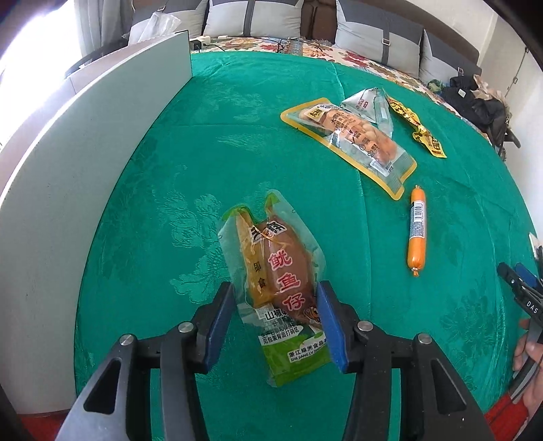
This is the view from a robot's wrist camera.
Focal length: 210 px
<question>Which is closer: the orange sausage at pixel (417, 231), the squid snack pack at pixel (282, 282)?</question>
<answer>squid snack pack</answer>
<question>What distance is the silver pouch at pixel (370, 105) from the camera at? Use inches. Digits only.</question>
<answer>9.1</answer>
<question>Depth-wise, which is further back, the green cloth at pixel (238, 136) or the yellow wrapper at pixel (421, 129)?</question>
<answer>yellow wrapper</answer>
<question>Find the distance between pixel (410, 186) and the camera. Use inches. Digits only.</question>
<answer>7.6</answer>
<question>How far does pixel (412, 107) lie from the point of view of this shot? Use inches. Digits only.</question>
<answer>12.5</answer>
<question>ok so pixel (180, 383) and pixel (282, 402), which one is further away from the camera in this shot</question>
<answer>pixel (282, 402)</answer>
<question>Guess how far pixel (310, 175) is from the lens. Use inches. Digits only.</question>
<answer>7.1</answer>
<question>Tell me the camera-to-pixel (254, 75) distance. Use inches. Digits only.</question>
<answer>11.4</answer>
